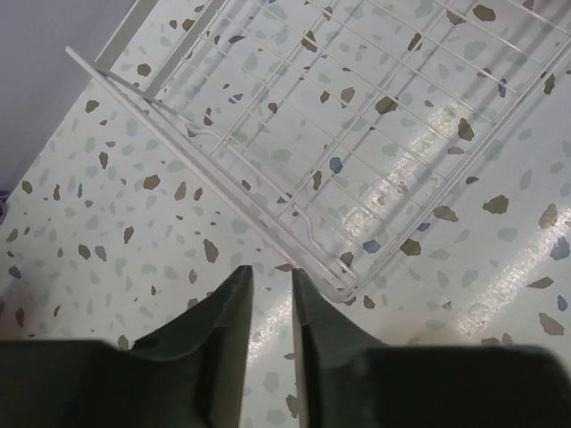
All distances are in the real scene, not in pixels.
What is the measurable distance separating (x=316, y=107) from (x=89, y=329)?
0.337 meters

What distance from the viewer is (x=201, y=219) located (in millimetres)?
354

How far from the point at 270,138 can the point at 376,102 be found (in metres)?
0.105

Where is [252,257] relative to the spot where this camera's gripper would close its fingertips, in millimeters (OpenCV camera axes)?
(-30, 15, 188)

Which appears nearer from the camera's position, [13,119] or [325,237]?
[325,237]

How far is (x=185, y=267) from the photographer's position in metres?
0.354

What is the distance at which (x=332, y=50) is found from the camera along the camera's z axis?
0.334 m

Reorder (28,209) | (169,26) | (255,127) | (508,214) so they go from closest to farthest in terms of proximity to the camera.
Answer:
1. (508,214)
2. (255,127)
3. (169,26)
4. (28,209)

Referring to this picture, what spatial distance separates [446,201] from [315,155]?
123mm

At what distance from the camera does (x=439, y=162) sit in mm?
301

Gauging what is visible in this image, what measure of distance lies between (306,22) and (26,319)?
1.487 feet

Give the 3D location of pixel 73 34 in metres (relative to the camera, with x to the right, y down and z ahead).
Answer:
(-0.245, -0.205, 0.386)

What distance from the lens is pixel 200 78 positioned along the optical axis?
369 millimetres

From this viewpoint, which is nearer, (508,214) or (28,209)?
(508,214)

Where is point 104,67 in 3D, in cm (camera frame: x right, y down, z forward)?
(-14.7, -11.8, 27.1)

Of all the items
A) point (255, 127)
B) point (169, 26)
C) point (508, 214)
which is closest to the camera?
point (508, 214)

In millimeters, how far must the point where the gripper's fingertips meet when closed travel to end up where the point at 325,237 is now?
177

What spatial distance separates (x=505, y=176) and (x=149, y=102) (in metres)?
0.323

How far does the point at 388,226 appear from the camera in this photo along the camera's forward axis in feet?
1.001

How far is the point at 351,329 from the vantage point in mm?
82

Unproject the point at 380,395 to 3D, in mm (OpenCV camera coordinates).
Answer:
(8, 16, 31)

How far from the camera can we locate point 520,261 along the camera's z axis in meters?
0.278

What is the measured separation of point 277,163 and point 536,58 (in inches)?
9.39

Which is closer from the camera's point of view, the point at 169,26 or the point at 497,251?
the point at 497,251

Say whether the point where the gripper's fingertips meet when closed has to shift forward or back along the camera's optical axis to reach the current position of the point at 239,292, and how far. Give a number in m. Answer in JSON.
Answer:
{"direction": "back", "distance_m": 0.038}

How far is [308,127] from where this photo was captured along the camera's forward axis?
33.4cm

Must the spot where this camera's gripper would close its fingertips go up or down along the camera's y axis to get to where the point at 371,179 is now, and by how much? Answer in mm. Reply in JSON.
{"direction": "up", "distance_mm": 58}
